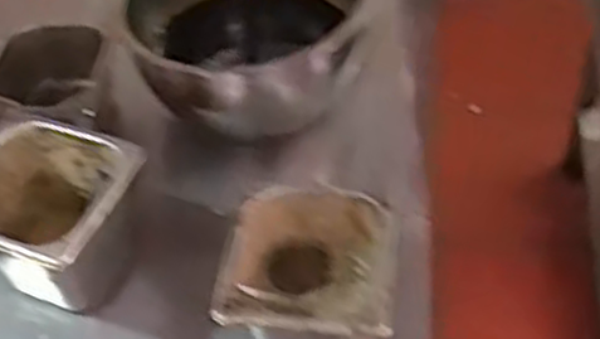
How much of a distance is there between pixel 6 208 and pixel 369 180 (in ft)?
1.466

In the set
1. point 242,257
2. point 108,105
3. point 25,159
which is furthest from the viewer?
point 108,105

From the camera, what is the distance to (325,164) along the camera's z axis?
1.179 metres

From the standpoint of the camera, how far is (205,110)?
1073mm

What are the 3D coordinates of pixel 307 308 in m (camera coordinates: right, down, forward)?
(0.007, 0.138, 0.912)

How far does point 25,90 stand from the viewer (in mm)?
1184

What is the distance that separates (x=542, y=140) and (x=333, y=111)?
1.096 metres

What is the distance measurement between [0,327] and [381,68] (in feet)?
1.729

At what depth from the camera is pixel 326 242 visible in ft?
3.258

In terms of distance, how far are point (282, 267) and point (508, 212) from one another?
126.9cm

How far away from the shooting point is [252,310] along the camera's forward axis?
84.3 centimetres

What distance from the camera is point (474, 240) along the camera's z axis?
89.06 inches

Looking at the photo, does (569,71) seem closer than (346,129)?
No

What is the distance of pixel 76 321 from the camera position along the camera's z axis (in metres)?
0.972

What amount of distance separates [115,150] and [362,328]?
319 millimetres

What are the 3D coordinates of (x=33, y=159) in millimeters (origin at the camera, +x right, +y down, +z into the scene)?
(-300, -11, 1026)

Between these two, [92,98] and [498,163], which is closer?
[92,98]

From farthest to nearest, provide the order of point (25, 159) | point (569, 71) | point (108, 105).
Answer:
point (569, 71)
point (108, 105)
point (25, 159)

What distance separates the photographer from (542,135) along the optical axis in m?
2.110

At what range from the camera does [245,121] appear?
1.091 meters

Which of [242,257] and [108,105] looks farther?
[108,105]

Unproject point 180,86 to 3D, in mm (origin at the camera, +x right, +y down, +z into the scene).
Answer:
(-141, -97, 1080)

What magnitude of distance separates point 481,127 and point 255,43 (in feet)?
3.607
